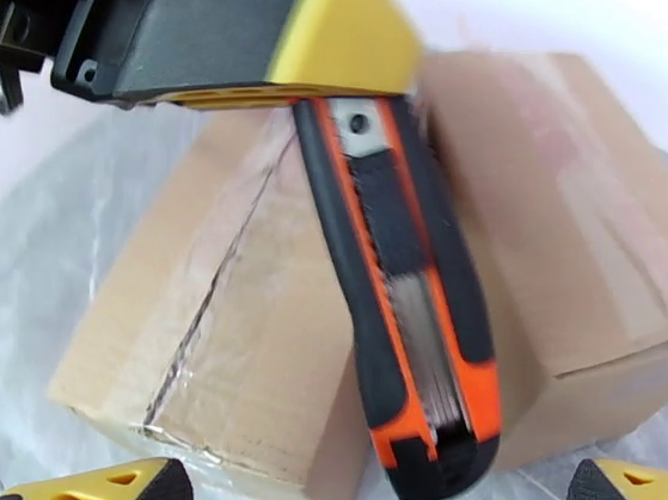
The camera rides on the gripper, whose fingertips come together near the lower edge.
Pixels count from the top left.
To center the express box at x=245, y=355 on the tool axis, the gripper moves 2.2 inches left and 1.9 inches down.
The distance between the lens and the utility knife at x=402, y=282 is 5.1 inches.
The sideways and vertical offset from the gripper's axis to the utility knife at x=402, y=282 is 0.2 inches right and 0.6 inches up.
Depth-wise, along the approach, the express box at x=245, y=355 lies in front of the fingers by 3.9 inches.
